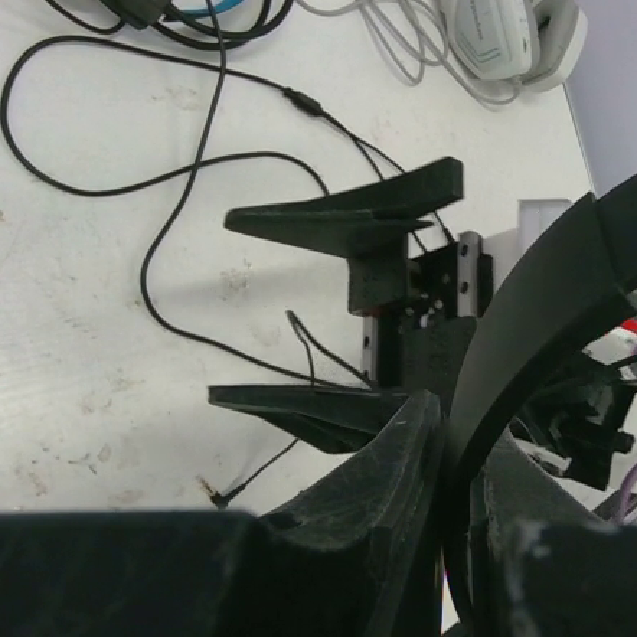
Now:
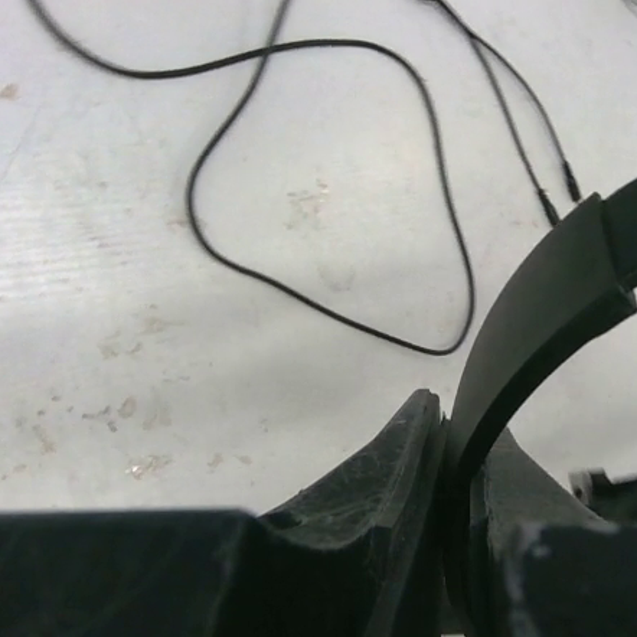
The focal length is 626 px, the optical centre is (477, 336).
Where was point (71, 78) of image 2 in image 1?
[44, 201]
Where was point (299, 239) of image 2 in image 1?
[233, 308]
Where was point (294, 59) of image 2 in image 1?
[217, 171]
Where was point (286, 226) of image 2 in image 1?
[221, 299]
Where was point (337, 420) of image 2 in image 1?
[280, 452]
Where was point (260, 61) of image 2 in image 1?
[190, 175]
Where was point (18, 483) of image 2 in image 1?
hidden
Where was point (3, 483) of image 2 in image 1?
hidden
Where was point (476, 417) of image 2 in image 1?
on the gripper
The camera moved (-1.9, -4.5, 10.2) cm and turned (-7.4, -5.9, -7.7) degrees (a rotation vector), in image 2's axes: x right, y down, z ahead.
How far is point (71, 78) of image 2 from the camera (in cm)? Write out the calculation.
In image 1: (44, 201)
Lens distortion: too large to triangulate
Estimated depth ≈ 30.3 cm
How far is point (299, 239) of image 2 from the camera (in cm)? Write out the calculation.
In image 1: (233, 308)
Lens distortion: small
With the camera's turn undone = (233, 308) rotated by (7.4, 5.9, 7.7) degrees = (312, 201)
Parallax in y = 201 − 239 = -38 px
Pixels from centre = 201 − 336 = -135 px
Depth = (focal length × move down − pixels from centre × move ahead) ÷ parallax = (626 × (-4.5) − (-135) × 10.2) ÷ (-38) = (-2817 − (-1377)) ÷ (-38) = -1440 ÷ (-38) = 37.9 cm
